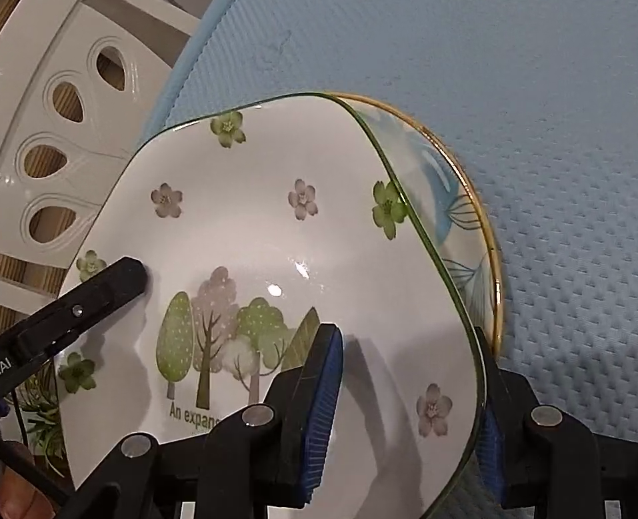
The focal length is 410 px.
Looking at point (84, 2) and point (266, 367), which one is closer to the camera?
point (266, 367)

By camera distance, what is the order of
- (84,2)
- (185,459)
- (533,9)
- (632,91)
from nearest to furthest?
(185,459), (632,91), (533,9), (84,2)

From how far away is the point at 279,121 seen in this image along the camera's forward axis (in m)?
0.132

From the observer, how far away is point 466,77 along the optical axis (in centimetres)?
16.9

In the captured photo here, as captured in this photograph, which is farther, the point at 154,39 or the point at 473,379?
the point at 154,39

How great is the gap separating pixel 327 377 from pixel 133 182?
12.1 centimetres

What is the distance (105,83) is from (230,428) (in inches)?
16.43

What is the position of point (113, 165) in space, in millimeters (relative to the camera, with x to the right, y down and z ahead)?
(-218, -92, 384)

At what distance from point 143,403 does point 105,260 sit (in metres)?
0.066

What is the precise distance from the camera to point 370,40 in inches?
8.05

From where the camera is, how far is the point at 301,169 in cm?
13.4

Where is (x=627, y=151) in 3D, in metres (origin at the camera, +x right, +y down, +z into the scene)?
(0.119, -0.041, 0.124)

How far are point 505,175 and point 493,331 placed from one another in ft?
0.259

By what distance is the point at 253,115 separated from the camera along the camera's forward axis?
136mm

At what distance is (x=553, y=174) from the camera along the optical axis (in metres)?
0.140

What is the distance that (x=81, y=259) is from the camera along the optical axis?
0.169 meters

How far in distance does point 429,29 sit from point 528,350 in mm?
165

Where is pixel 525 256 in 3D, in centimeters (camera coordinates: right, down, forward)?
(7.6, 0.0, 14.0)

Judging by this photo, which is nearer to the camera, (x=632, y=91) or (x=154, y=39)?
(x=632, y=91)

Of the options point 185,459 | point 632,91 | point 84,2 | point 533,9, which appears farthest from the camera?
point 84,2

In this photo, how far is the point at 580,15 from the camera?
5.64 inches

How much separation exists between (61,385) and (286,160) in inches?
5.58

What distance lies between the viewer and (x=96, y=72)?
1.176 ft
